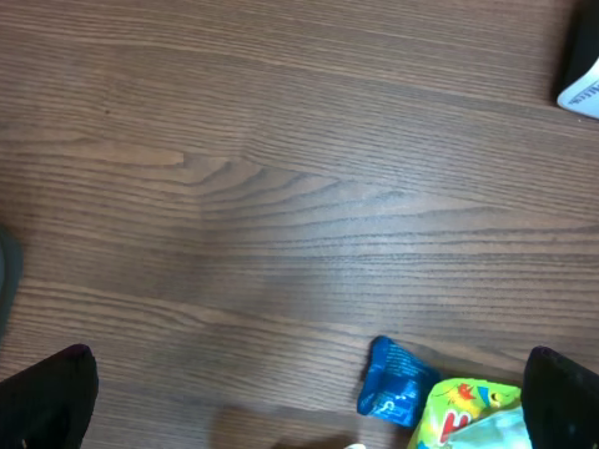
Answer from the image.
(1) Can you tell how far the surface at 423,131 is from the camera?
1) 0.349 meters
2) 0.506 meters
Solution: 1)
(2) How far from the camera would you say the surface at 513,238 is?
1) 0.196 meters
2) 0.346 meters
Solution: 2)
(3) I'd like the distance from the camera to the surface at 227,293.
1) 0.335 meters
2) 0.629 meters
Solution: 1)
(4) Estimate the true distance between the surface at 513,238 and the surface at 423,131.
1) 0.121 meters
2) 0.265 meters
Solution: 1)
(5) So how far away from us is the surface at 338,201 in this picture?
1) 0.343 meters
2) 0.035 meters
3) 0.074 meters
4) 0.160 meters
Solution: 1)
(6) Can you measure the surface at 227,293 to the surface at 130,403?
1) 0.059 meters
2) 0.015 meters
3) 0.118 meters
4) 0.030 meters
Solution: 3)
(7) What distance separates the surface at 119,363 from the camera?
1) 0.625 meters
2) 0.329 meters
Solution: 2)
